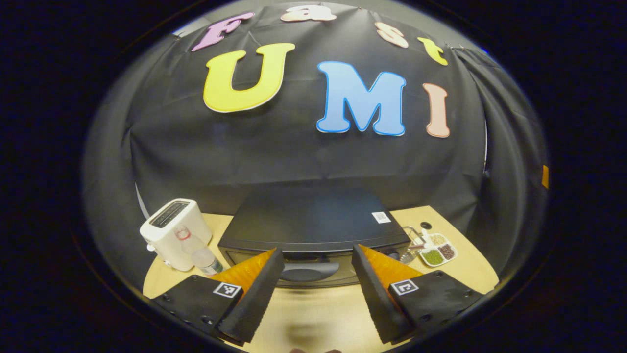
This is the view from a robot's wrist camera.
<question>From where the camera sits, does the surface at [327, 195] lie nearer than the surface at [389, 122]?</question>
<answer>Yes</answer>
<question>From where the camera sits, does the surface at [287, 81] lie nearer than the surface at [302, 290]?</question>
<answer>No</answer>
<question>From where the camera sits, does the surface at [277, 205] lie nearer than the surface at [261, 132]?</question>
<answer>Yes</answer>
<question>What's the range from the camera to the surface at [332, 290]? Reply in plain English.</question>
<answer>The camera is 28.1 cm from the surface at [332, 290].</answer>
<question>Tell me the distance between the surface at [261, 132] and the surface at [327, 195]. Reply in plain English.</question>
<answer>Straight line: 31.4 cm.</answer>
